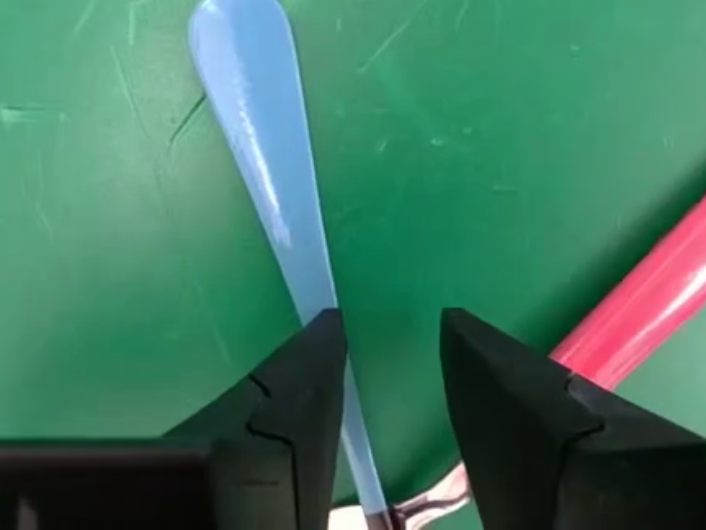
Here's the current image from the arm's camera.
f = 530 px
Q: In a frame centered on the light blue fork at <270, 187> with image x pointing right, is the x coordinate of the pink-red fork at <703, 252> positive or negative?
A: positive
Q: Working leftmost-first in the camera view, which should be grasped before the other, the pink-red fork at <703, 252> or the light blue fork at <270, 187>?
A: the light blue fork
